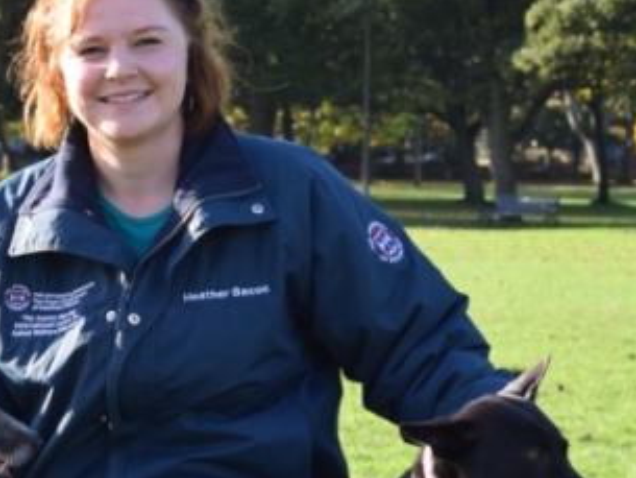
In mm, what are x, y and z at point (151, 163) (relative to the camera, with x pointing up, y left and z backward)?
(208, 462, -4619)

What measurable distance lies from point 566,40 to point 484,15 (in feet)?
24.9

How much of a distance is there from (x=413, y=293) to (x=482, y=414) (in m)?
0.38

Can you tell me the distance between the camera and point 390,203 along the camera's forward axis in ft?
175

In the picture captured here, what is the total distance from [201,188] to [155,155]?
9.1 inches

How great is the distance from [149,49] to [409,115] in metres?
60.3

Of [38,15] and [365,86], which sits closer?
[38,15]

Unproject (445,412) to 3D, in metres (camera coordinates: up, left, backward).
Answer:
(-0.47, -0.34, -4.54)

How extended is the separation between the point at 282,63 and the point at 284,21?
1.27 m

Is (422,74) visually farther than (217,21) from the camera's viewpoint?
Yes

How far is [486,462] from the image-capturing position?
4.43 m

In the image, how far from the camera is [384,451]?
977cm

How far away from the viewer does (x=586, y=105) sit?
67624mm

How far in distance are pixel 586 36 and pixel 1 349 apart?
37.4m

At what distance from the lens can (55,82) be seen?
4.77 m

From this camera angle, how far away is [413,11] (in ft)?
154

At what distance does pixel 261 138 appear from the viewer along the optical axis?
482cm

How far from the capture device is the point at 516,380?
4.56 meters

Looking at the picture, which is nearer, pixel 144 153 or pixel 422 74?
pixel 144 153

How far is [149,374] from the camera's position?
4.29 meters

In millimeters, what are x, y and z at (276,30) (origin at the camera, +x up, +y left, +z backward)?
(5814, 1171, -46875)
